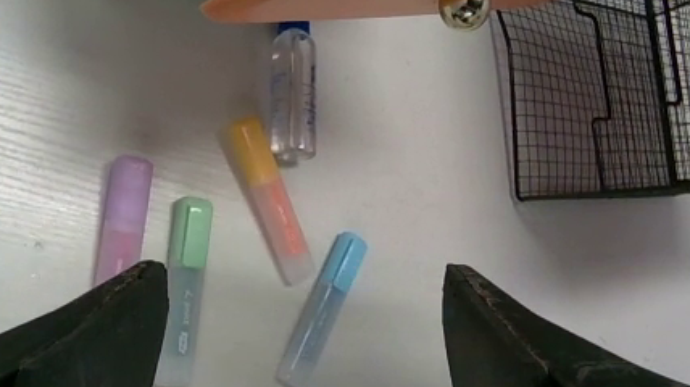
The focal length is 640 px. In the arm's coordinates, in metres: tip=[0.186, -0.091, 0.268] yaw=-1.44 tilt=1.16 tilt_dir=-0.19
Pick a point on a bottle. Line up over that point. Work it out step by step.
Bottle: pixel (289, 105)
Spot straight below the gripper: (50, 301)
Gap right in the picture ≈ 0.141 m
Gap up in the picture ≈ 0.137 m
Picture right, in the arm's axes = (cos(yaw), sin(yaw)) = (cos(-1.44), sin(-1.44)) = (0.130, -0.991)
Picture up, in the arm's axes = (-sin(yaw), cos(yaw)) = (0.991, 0.130)
Move = gap right · picture right + gap up · picture up = 0.141 · (0.130, -0.991) + 0.137 · (0.991, 0.130) = (0.154, -0.122) m
Goal = tip + move = (0.186, -0.091) + (0.154, -0.122) = (0.340, -0.213) m
Distance to move = √(0.154² + (-0.122)²) = 0.196 m
Lined up to begin with (within 0.02 m)? 0.196 ≥ 0.02, so no
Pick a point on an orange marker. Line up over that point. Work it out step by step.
Orange marker: pixel (274, 210)
Spot straight below the gripper: (50, 301)
Gap right in the picture ≈ 0.136 m
Gap up in the picture ≈ 0.064 m
Picture right, in the arm's axes = (cos(yaw), sin(yaw)) = (cos(-1.44), sin(-1.44)) = (0.130, -0.991)
Picture up, in the arm's axes = (-sin(yaw), cos(yaw)) = (0.991, 0.130)
Move = gap right · picture right + gap up · picture up = 0.136 · (0.130, -0.991) + 0.064 · (0.991, 0.130) = (0.081, -0.126) m
Goal = tip + move = (0.186, -0.091) + (0.081, -0.126) = (0.267, -0.217) m
Distance to move = √(0.081² + (-0.126)²) = 0.150 m
Lined up to begin with (within 0.02 m)? 0.150 ≥ 0.02, so no
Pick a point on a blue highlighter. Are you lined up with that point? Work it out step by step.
Blue highlighter: pixel (349, 249)
Spot straight below the gripper: (50, 301)
Gap right in the picture ≈ 0.199 m
Gap up in the picture ≈ 0.041 m
Picture right, in the arm's axes = (cos(yaw), sin(yaw)) = (cos(-1.44), sin(-1.44)) = (0.130, -0.991)
Picture up, in the arm's axes = (-sin(yaw), cos(yaw)) = (0.991, 0.130)
Move = gap right · picture right + gap up · picture up = 0.199 · (0.130, -0.991) + 0.041 · (0.991, 0.130) = (0.067, -0.192) m
Goal = tip + move = (0.186, -0.091) + (0.067, -0.192) = (0.253, -0.283) m
Distance to move = √(0.067² + (-0.192)²) = 0.203 m
Lined up (within 0.02 m)? 0.203 ≥ 0.02, so no
